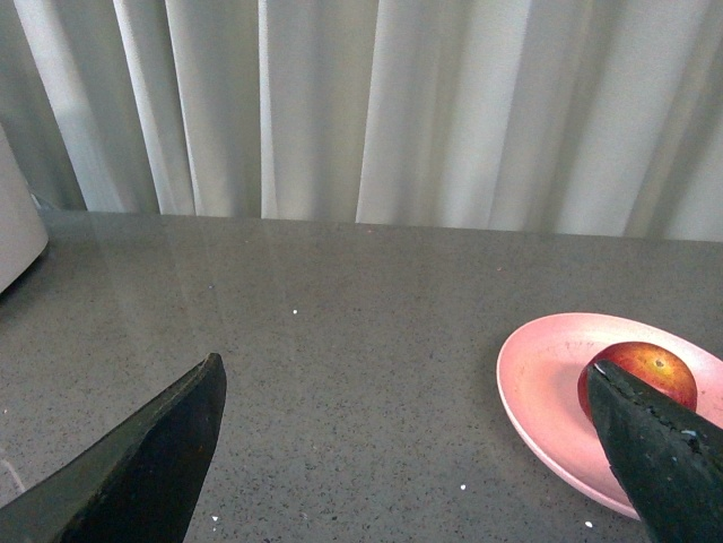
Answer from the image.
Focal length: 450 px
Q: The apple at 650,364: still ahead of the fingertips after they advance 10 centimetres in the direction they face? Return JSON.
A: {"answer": true}
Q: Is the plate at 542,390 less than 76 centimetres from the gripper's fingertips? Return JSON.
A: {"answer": true}
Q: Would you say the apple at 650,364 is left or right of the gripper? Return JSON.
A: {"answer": "right"}
